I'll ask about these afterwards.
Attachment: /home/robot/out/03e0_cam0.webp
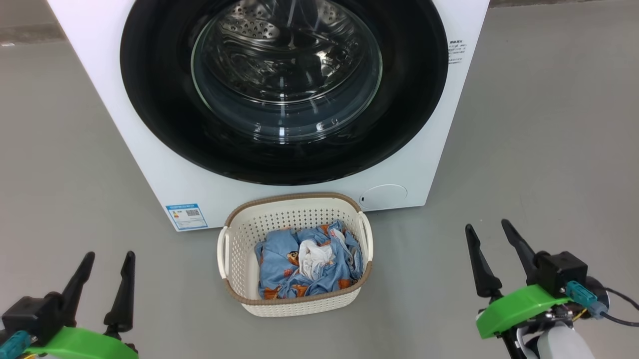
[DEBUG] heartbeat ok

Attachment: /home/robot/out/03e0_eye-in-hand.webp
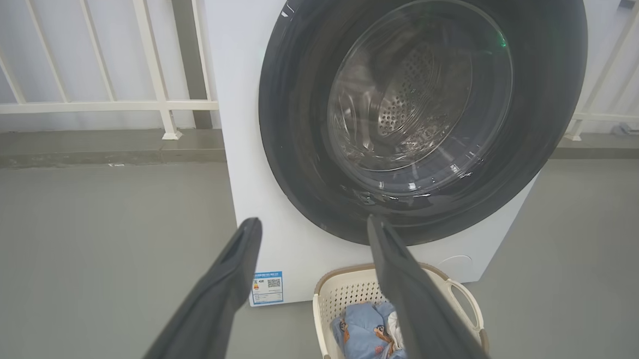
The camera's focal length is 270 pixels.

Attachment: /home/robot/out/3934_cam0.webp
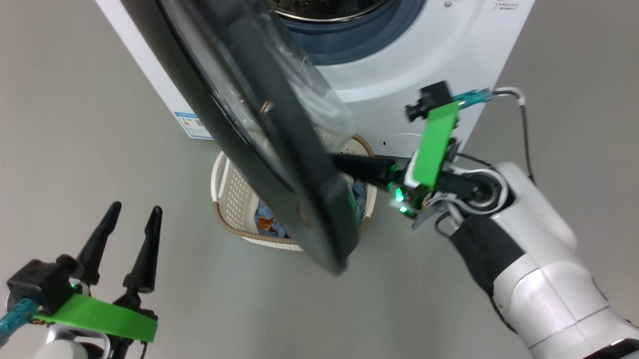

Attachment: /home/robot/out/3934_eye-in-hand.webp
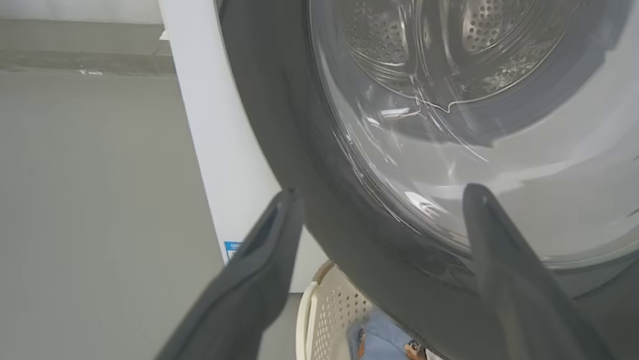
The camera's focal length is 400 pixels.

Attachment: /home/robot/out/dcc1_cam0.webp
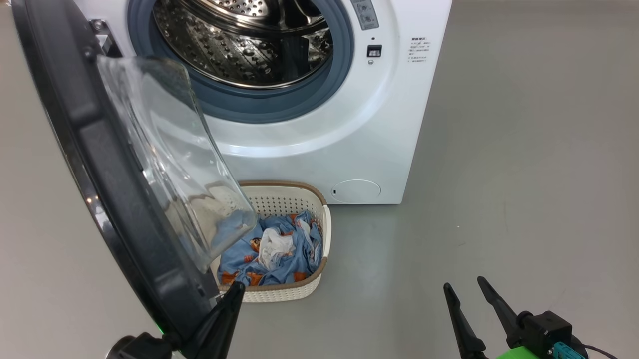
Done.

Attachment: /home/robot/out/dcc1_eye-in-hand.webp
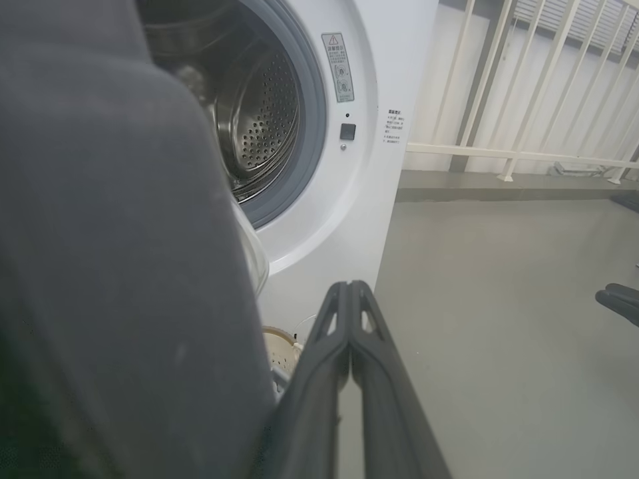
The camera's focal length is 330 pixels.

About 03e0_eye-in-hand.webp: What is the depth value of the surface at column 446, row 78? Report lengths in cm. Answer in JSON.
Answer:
{"estimate_cm": 43.0}
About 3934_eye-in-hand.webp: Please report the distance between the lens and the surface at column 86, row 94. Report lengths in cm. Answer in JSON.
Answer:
{"estimate_cm": 113.8}
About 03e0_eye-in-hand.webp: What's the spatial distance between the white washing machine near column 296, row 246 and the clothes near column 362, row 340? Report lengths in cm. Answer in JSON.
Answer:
{"estimate_cm": 21.3}
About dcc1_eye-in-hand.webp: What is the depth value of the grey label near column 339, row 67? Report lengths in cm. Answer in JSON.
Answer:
{"estimate_cm": 40.8}
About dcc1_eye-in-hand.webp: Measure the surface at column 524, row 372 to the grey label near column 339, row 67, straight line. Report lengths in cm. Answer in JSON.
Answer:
{"estimate_cm": 72.0}
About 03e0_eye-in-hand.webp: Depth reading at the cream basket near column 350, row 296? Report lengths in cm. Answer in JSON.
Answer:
{"estimate_cm": 57.3}
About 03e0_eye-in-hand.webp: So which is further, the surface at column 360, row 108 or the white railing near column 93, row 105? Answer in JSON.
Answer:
{"estimate": "white railing near column 93, row 105"}
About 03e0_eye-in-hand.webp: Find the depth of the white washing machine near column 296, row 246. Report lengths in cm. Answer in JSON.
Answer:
{"estimate_cm": 50.8}
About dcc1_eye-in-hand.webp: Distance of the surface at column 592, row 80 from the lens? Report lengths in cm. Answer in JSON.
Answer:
{"estimate_cm": 132.2}
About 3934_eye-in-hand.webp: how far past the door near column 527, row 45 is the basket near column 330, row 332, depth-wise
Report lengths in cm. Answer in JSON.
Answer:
{"estimate_cm": 13.6}
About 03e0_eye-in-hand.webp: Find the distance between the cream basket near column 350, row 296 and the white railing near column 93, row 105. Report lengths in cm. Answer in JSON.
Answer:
{"estimate_cm": 114.5}
